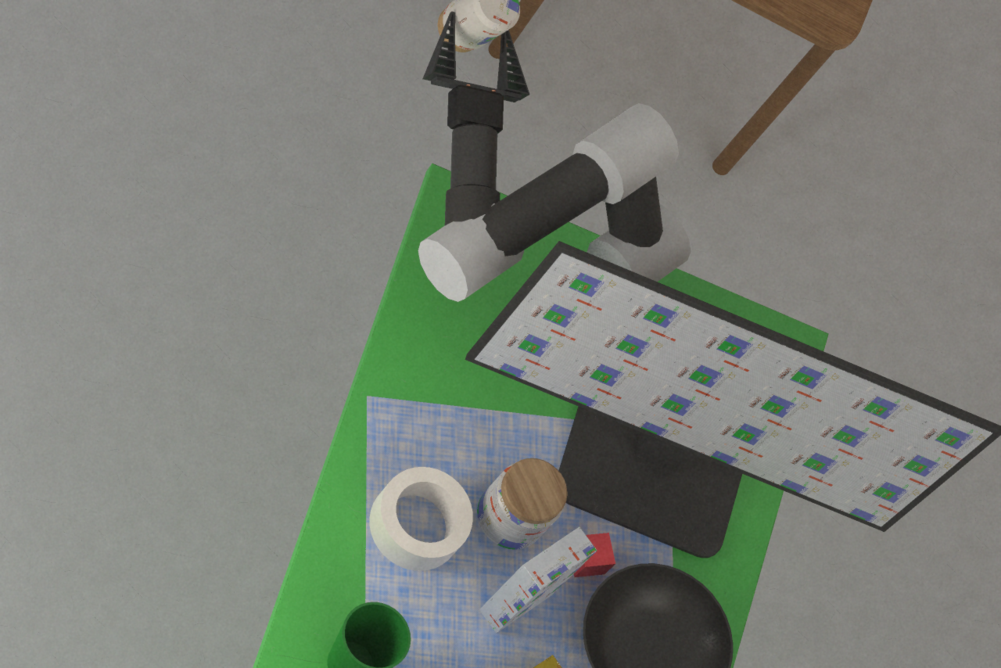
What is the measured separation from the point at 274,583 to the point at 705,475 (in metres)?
0.858

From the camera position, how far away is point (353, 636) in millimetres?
4524

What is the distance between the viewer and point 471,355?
15.111ft

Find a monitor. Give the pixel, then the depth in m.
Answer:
(712, 407), 4.551 m

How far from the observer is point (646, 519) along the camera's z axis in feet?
15.454

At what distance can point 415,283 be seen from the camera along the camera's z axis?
4.746m

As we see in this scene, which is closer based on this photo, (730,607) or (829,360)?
(829,360)

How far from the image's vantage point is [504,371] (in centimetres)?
461.6

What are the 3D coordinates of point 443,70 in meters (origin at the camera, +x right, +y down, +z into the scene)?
(-0.067, -0.310, 4.589)

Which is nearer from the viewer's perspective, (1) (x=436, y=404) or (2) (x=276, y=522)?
(1) (x=436, y=404)

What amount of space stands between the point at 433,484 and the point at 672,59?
147.3cm

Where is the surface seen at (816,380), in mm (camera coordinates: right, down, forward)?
(358, 53, 4423)

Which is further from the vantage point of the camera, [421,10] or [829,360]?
[421,10]

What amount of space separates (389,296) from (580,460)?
30.5 centimetres

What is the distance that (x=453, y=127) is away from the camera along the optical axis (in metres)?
4.584

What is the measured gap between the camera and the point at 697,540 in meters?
4.721

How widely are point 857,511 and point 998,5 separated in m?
1.663

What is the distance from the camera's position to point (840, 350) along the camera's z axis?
5.805 m
